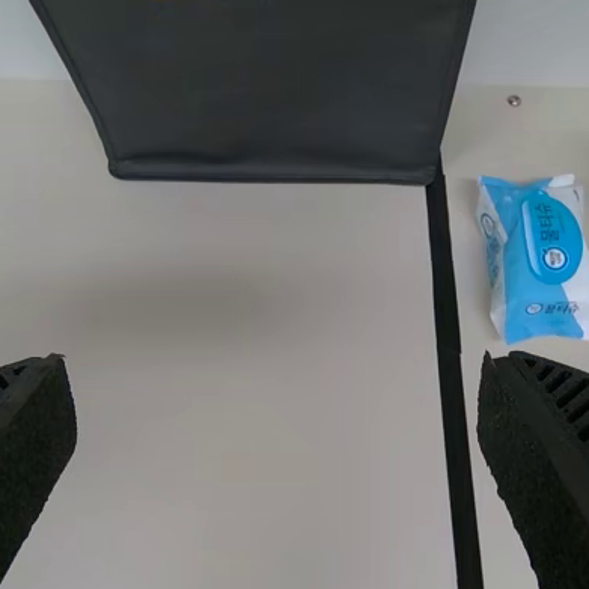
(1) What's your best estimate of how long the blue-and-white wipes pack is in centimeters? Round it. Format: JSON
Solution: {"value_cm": 13}
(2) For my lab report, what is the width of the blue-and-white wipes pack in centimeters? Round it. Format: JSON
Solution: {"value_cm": 8}
